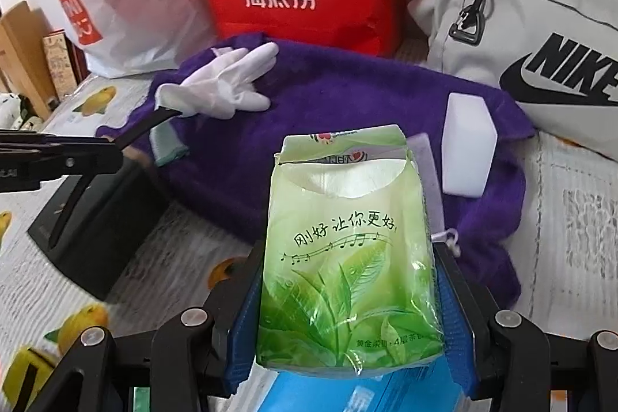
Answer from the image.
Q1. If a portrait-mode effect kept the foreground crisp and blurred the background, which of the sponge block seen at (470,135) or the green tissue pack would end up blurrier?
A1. The sponge block.

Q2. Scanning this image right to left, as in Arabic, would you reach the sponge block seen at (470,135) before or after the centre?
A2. Before.

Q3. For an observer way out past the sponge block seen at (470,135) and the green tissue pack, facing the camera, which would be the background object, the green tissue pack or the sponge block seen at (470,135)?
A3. The green tissue pack.

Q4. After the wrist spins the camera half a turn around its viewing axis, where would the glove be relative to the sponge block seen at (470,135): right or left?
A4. Right.

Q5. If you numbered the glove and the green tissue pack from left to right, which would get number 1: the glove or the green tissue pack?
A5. The glove.

